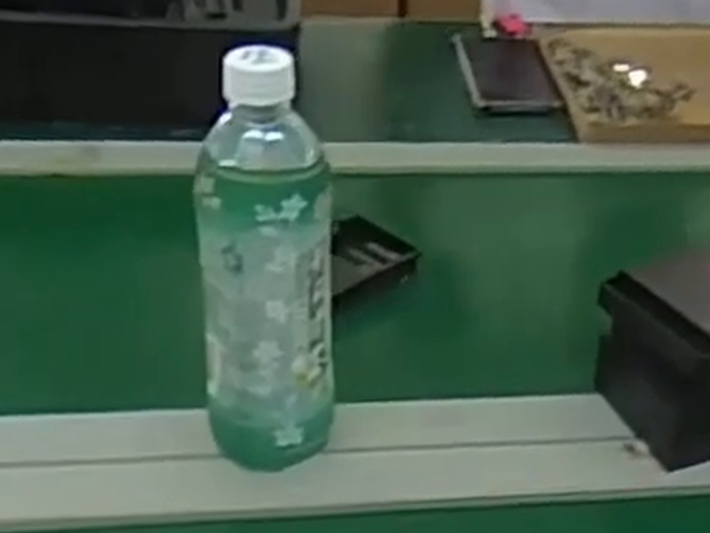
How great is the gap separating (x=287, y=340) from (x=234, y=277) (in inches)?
1.74

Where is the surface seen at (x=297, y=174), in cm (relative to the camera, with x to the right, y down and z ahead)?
(-2.6, -4.3, 56.3)

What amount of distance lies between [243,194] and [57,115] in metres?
0.515

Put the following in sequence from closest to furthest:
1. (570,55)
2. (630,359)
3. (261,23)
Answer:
(630,359) < (261,23) < (570,55)

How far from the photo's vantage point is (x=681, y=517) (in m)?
1.060

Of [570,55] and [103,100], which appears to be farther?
[570,55]

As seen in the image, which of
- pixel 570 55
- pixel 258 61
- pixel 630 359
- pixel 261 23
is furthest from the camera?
pixel 570 55

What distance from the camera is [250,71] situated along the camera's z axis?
1.816 ft

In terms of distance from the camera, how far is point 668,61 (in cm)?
113.9

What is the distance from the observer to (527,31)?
119.3cm

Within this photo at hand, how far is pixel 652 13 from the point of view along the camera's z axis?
1.250 m

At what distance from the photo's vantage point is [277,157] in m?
0.576

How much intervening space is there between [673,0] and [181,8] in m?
0.542

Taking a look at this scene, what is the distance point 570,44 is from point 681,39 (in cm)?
11.3

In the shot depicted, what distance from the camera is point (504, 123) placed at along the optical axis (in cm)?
105.1

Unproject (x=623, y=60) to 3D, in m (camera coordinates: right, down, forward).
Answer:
(0.262, -0.202, 1.149)

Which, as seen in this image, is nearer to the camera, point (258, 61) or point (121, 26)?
point (258, 61)

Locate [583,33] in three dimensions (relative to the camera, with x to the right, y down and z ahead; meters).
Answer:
(0.228, -0.234, 1.179)

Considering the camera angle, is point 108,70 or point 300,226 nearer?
point 300,226

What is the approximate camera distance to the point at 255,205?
1.848 ft

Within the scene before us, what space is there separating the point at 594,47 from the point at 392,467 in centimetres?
58.6

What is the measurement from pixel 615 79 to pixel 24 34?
0.519m

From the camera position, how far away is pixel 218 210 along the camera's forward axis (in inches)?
22.48
